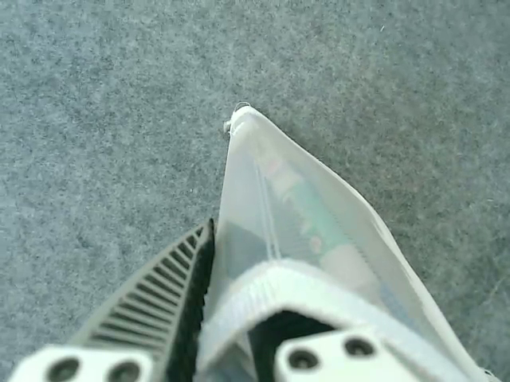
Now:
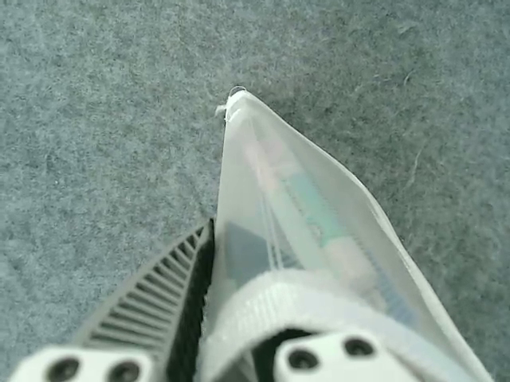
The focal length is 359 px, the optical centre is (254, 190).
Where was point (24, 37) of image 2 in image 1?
[216, 58]
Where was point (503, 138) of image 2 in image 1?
out of view
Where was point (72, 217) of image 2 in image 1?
[190, 225]
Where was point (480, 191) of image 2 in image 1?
out of view
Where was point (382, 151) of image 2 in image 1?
[471, 267]
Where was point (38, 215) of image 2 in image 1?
[163, 212]
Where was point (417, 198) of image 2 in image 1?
[486, 319]
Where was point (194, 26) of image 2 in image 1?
[356, 103]
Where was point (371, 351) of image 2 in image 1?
on the gripper
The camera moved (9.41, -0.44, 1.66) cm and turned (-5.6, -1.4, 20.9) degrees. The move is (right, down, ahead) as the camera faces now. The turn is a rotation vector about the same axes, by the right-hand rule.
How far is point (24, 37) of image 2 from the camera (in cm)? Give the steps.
Same point in image 1: (216, 58)
Lens distortion: small
Without the rotation = (216, 58) rotated by (5.6, 1.4, -20.9) degrees = (171, 40)
Parallax in x = 171 - 24 = 147 px
Pixels from centre = 171 - 254 = -83 px
Depth = (focal length * move right - pixels from centre * move ahead) / parallax = (359 * 9.41 - (-83) * 1.66) / 147 = (3378.19 - (-137.78)) / 147 = 3515.97 / 147 = 23.9 cm
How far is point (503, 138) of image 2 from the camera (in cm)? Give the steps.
Same point in image 1: out of view, so can't triangulate
Estimated depth ~ 29.6 cm
